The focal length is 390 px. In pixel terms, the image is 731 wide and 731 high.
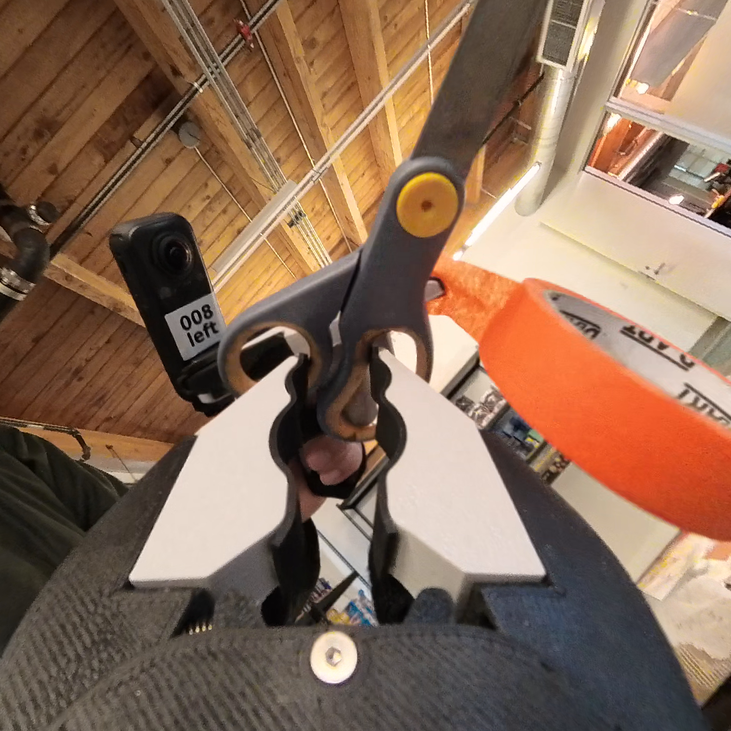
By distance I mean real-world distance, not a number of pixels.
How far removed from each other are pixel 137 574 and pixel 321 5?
3.405 m

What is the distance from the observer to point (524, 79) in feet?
15.894

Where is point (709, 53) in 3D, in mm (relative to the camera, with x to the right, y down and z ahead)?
(2956, -2682, 3750)

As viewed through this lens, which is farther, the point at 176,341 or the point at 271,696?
the point at 176,341

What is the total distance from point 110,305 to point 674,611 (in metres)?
2.775

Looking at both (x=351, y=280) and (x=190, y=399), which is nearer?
(x=351, y=280)

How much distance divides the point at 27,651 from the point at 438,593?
6.0cm

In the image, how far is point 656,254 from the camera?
15.899 feet

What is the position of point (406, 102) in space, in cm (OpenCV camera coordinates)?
(34.1, -235.8, 368.5)

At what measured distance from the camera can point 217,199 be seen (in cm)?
279.7

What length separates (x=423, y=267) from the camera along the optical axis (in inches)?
4.74

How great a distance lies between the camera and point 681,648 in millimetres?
277

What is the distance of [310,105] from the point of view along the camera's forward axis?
261.0 cm

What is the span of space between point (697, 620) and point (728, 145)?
18.061 ft

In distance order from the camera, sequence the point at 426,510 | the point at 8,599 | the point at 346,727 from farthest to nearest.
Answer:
the point at 8,599 → the point at 426,510 → the point at 346,727

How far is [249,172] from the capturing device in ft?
8.295

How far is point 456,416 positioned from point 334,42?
3.493 m

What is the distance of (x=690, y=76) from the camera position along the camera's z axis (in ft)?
13.003

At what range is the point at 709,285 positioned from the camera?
4623 mm

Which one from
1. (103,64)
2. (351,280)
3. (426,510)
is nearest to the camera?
(426,510)

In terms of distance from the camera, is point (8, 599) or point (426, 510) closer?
point (426, 510)

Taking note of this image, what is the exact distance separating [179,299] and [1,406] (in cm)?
323.1

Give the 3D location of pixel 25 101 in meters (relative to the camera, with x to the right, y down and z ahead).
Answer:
(-1.571, -1.208, 1.757)
